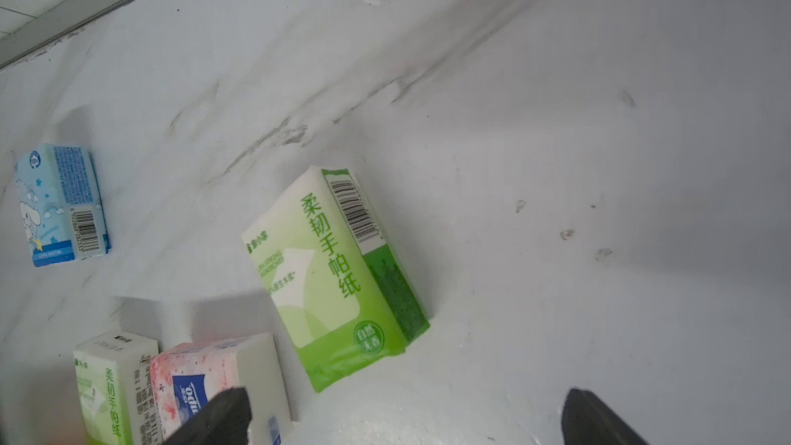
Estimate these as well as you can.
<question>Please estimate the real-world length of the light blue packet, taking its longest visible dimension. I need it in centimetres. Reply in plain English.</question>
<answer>Approximately 7.2 cm.</answer>
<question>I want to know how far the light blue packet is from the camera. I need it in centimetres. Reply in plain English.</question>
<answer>I'd estimate 23.2 cm.</answer>
